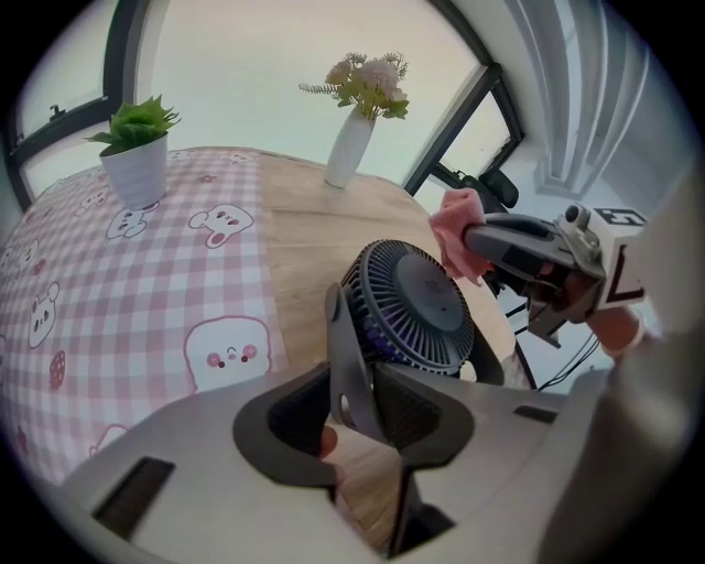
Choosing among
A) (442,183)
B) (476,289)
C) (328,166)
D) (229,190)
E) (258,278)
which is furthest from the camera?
(442,183)

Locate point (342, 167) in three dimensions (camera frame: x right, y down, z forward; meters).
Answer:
(-0.021, -0.267, 0.345)

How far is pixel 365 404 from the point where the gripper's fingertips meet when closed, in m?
0.031

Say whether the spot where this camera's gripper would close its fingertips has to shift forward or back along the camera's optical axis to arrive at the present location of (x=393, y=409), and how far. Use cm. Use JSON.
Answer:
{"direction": "back", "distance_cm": 3.5}

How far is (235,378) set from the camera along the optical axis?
0.112 m

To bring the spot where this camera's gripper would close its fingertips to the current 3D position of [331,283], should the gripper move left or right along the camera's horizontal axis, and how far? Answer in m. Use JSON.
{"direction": "left", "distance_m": 0.034}

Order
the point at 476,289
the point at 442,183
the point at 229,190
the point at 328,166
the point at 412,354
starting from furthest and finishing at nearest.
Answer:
the point at 442,183 > the point at 476,289 > the point at 328,166 > the point at 229,190 > the point at 412,354

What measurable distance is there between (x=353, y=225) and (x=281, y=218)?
0.135 metres

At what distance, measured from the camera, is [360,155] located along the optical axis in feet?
1.101

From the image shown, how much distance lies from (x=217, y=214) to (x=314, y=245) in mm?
155

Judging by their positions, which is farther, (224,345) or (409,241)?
(409,241)

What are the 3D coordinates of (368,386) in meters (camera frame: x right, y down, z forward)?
(0.011, 0.065, 0.093)

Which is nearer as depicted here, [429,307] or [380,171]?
[429,307]

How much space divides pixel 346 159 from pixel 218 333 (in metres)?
0.400

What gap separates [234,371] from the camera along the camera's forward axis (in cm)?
11.5

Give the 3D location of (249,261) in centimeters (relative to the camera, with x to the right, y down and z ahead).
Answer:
(-12.1, -2.4, 18.0)

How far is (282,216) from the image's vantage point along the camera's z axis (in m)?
0.248

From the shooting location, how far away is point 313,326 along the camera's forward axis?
0.560 ft

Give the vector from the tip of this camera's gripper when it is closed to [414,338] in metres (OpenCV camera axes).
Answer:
(0.039, -0.011, 0.006)

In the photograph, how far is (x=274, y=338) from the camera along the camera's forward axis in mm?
147

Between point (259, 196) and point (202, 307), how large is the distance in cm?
21.6

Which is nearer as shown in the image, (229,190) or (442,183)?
(229,190)

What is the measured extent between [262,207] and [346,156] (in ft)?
0.739

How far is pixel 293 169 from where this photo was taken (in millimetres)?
366

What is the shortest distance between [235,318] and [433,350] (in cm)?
17.8

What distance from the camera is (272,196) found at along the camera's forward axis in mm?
267

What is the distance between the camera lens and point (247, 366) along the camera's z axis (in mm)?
122
